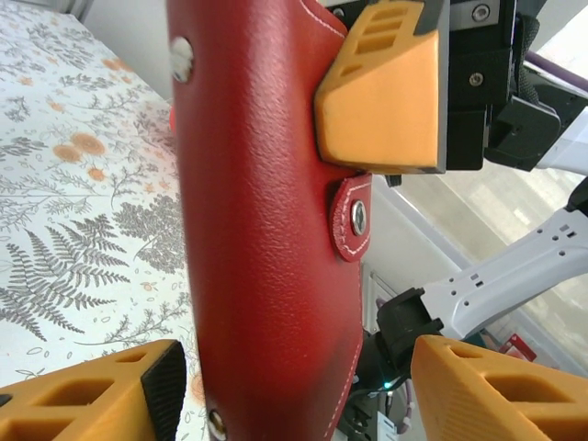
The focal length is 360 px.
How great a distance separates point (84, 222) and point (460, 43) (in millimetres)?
372

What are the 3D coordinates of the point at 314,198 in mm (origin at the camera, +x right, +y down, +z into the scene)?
(5, -5, 78)

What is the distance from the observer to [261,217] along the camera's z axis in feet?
0.214

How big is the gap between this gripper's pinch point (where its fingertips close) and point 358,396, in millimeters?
432

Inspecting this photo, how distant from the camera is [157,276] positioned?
0.392 m

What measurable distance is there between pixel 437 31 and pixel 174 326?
13.78 inches

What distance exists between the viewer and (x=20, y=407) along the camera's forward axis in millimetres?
60

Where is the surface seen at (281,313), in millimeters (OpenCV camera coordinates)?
(-2, 18, 70)

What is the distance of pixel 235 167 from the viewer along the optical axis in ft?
0.205

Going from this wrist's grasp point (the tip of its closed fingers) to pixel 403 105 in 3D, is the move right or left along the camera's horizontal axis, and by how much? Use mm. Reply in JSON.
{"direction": "right", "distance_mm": 26}

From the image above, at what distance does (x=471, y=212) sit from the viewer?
0.768 meters

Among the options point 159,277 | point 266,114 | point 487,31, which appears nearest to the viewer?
point 266,114

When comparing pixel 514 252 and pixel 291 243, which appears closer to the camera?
pixel 291 243

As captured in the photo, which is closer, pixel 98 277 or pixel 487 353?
pixel 487 353

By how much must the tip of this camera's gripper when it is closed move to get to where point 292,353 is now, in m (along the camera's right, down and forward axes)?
(-0.001, -0.008, -0.022)

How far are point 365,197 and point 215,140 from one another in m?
0.050

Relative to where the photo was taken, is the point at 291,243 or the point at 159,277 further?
the point at 159,277

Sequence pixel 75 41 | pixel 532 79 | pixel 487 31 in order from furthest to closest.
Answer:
pixel 75 41 > pixel 532 79 > pixel 487 31

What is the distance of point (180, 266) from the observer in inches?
16.67

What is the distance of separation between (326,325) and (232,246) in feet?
0.102

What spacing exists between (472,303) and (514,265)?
0.205 ft

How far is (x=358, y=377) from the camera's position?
18.52 inches

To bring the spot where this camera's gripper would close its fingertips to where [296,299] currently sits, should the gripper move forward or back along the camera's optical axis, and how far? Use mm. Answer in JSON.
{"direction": "back", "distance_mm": 22}

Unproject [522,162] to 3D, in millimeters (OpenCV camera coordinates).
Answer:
(152, -38, 235)

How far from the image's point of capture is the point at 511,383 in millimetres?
70

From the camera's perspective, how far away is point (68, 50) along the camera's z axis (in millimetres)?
575

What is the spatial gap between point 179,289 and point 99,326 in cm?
9.9
